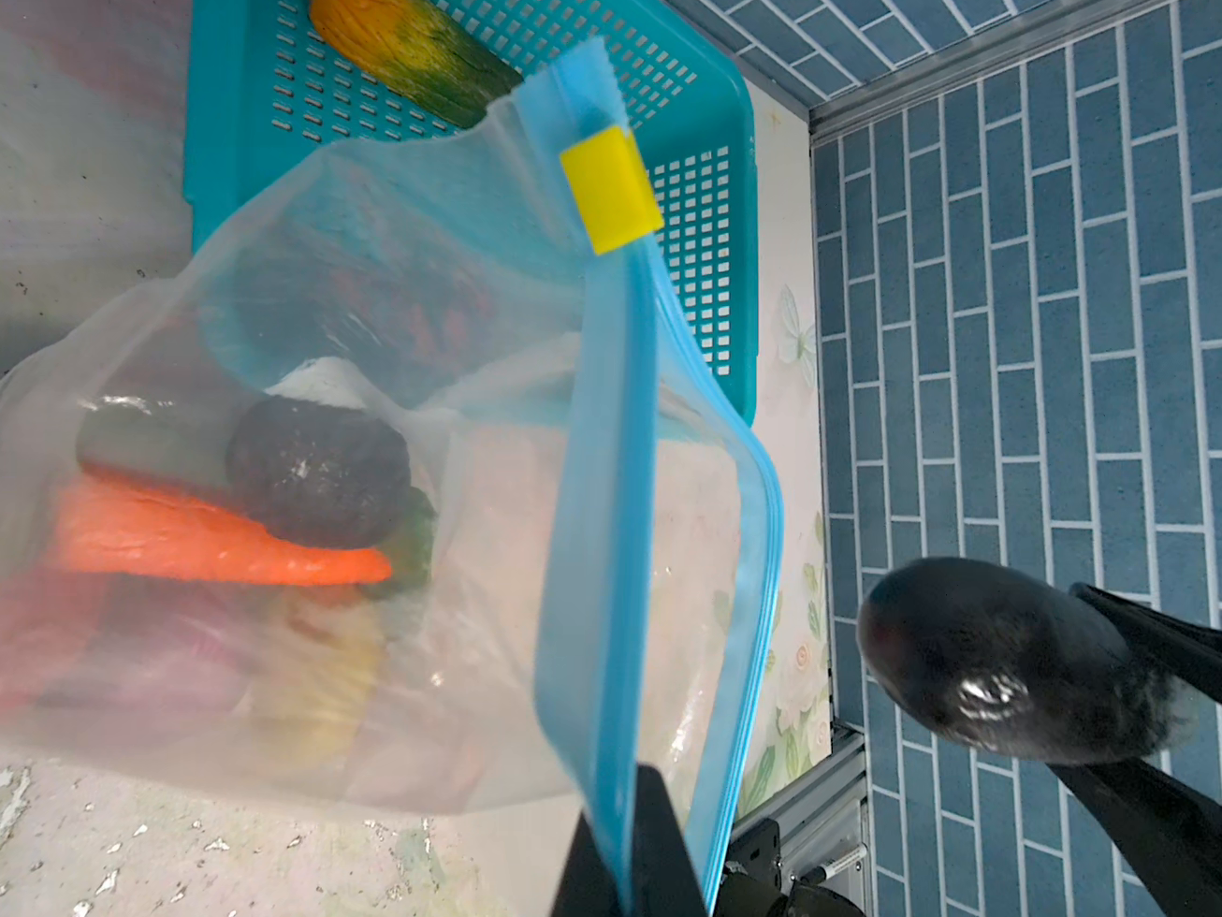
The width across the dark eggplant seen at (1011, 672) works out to 1.5 inches.
